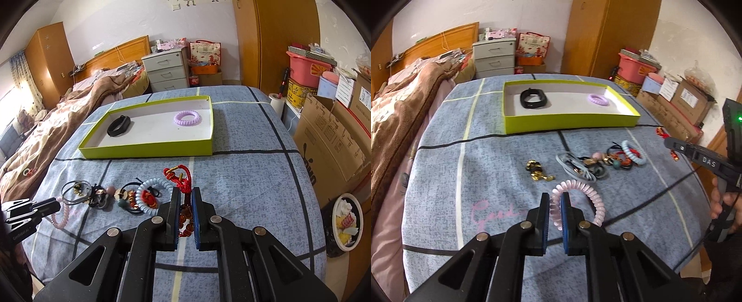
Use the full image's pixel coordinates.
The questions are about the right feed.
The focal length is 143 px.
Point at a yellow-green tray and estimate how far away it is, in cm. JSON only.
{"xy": [568, 122], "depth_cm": 22.6}
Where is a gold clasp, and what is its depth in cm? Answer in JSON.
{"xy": [538, 174], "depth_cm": 17.2}
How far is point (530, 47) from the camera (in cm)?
120.0
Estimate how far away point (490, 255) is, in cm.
5.6
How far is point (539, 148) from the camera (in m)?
0.205
